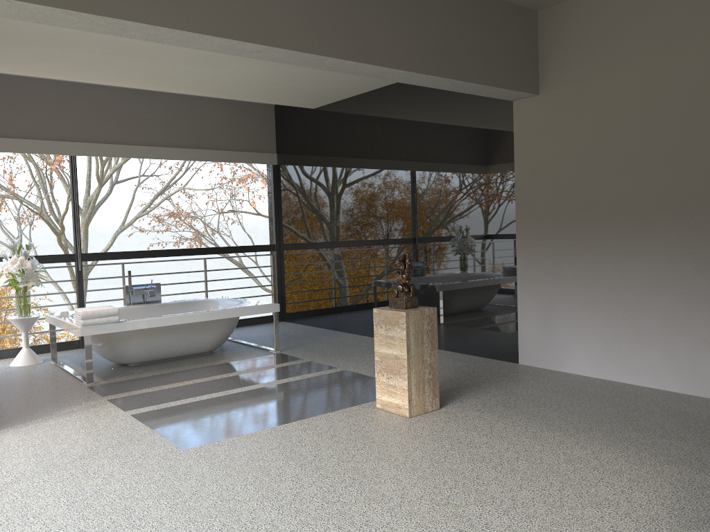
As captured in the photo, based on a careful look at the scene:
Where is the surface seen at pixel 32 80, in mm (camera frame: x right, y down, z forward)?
(-3465, -1937, 6615)

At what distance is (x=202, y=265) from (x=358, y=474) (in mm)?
6972

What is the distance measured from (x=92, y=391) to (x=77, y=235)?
8.41 ft

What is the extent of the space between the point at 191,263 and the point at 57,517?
22.4ft

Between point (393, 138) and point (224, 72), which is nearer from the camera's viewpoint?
point (224, 72)

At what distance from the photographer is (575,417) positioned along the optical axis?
3904mm

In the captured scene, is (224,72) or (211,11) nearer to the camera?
(211,11)

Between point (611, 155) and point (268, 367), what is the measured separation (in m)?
3.43

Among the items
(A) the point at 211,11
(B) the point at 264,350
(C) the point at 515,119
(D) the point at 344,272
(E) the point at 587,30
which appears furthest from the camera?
(D) the point at 344,272

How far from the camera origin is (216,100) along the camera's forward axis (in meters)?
7.93

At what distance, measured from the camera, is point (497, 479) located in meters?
2.99

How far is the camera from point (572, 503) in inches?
107

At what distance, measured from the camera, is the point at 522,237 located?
5357 millimetres

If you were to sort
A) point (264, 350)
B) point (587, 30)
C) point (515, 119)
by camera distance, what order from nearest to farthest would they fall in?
point (587, 30), point (515, 119), point (264, 350)

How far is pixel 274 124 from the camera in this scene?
8.46 m

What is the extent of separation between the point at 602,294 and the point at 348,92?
11.8ft

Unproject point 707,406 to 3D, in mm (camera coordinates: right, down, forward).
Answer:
(2316, 963, 4039)

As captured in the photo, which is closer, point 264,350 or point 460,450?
point 460,450

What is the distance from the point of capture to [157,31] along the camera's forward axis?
323 cm

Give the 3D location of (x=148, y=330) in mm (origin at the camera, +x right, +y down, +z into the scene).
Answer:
(-1934, 657, 5746)

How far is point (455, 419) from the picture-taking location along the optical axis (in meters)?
3.95

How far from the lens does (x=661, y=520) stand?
2524 mm

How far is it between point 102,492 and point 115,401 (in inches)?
69.7
